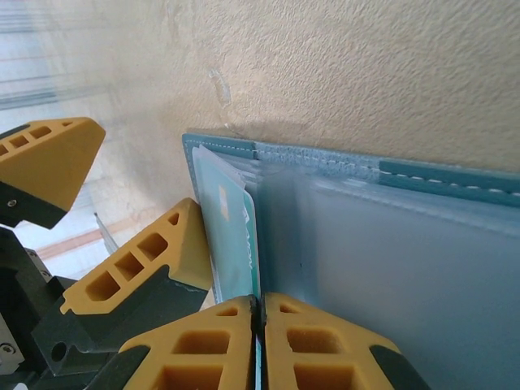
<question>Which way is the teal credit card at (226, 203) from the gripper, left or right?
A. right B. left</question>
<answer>B.</answer>
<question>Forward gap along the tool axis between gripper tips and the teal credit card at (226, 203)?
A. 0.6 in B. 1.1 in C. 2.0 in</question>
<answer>B.</answer>
